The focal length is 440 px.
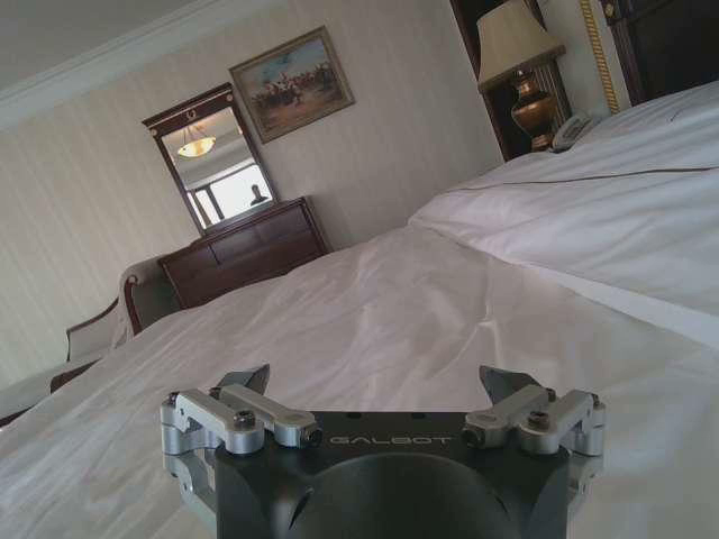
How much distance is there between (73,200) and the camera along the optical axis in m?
3.453

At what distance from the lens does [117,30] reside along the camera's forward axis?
3.065 metres

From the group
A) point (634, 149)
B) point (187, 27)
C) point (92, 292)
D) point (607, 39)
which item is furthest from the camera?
point (92, 292)

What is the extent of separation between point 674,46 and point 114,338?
11.726 ft

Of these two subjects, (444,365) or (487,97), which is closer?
(444,365)

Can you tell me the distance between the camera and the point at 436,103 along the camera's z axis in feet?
11.098

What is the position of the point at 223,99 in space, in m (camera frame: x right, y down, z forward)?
(-0.995, -1.316, 3.304)

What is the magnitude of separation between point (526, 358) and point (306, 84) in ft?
11.000

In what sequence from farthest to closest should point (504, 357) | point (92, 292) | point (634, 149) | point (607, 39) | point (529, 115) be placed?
point (92, 292), point (529, 115), point (607, 39), point (634, 149), point (504, 357)

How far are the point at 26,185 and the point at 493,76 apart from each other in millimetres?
3513

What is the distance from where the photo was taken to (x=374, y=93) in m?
3.363

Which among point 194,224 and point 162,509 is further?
point 194,224

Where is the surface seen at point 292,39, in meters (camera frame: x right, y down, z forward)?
(-0.466, -1.753, 3.276)

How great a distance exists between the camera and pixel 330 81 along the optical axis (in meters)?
3.336

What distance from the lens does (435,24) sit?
10.752 ft

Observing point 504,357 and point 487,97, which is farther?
point 487,97

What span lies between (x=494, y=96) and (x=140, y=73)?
104.73 inches

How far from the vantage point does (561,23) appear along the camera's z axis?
6.772ft

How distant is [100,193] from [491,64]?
300.7 centimetres

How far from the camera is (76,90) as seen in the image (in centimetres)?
328.3

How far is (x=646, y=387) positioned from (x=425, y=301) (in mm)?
384

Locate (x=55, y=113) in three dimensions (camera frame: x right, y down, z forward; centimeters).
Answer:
(-228.9, -122.3, 333.3)

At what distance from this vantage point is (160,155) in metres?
3.407
